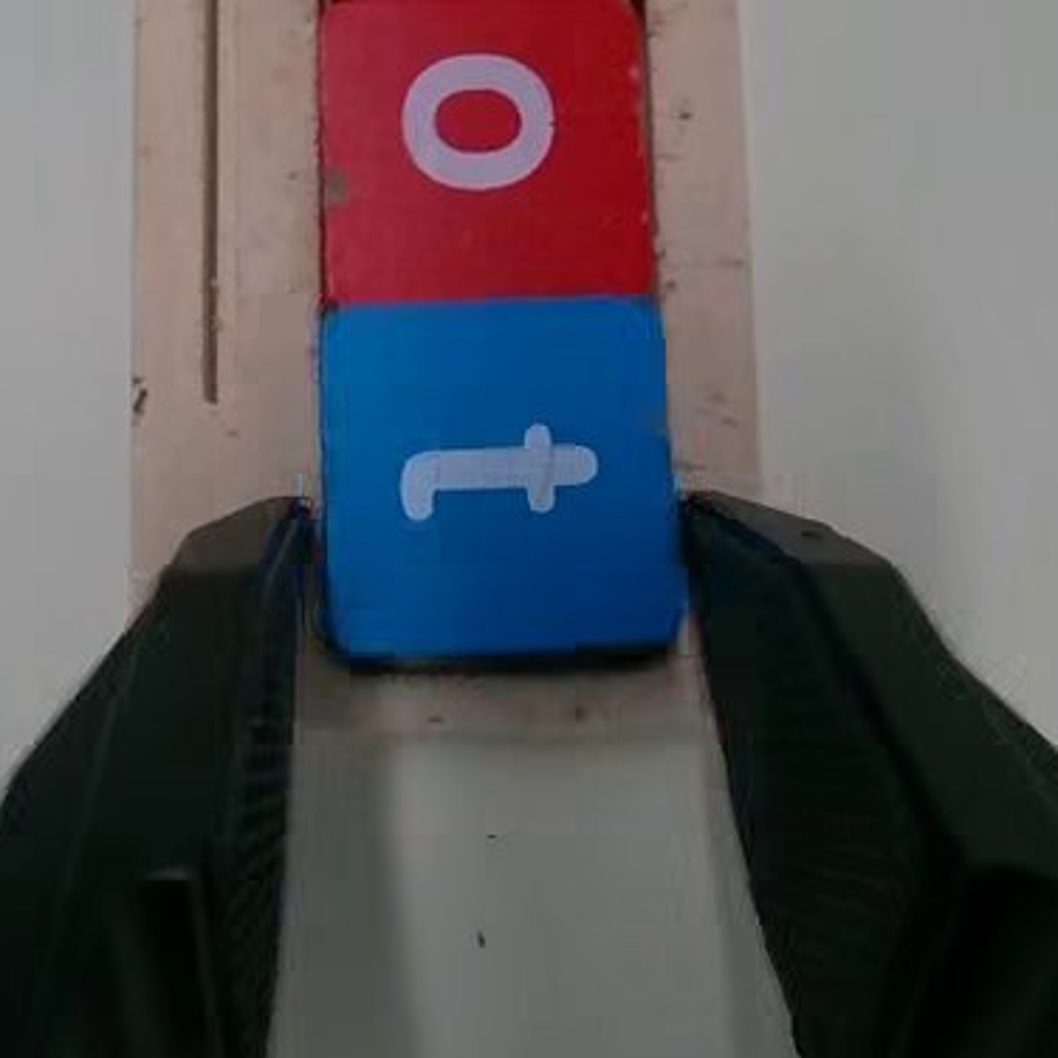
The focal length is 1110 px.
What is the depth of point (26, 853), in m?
0.062
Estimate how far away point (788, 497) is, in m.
0.116
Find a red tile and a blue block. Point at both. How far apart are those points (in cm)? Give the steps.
Red tile: at (517, 196), depth ≈ 10.1 cm
Blue block: at (492, 430), depth ≈ 10.1 cm
Offset across the image ≈ 2.2 cm
Depth offset = 10.1 - 10.1 = 0.0 cm
Total distance = sqrt(offset across the image^2 + depth offset^2) = sqrt(2.2^2 + 0.0^2) = 2.2 cm
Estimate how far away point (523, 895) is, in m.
0.106
